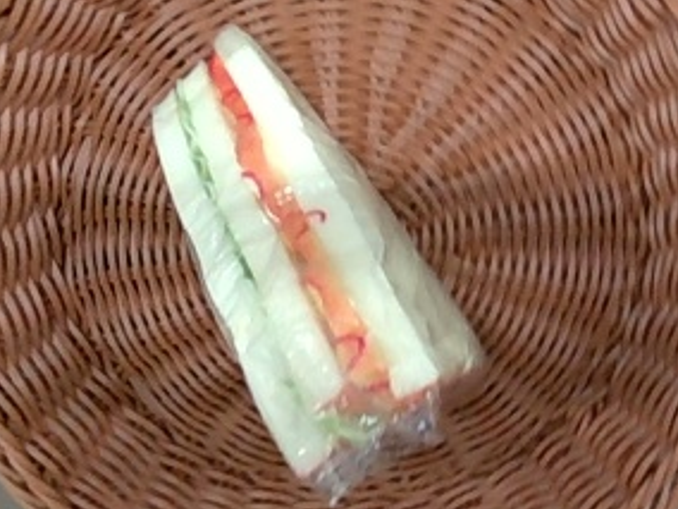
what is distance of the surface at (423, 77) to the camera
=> Its depth is about 329 mm.
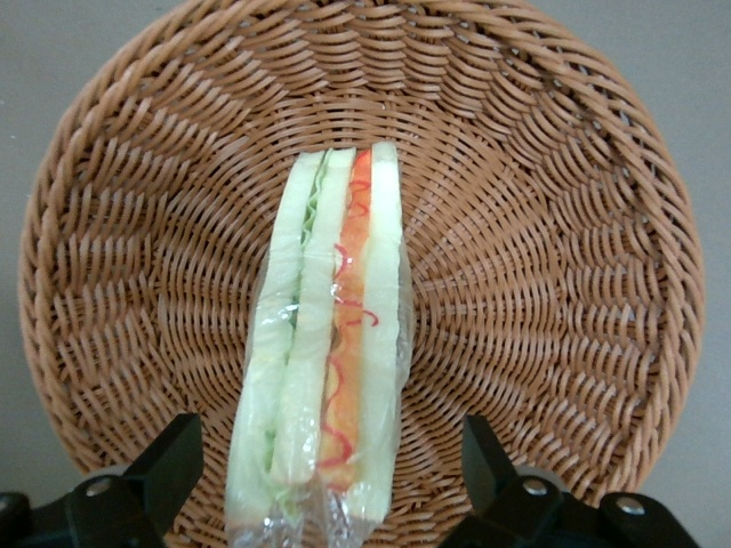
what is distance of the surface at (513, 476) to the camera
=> Its depth is about 111 mm.
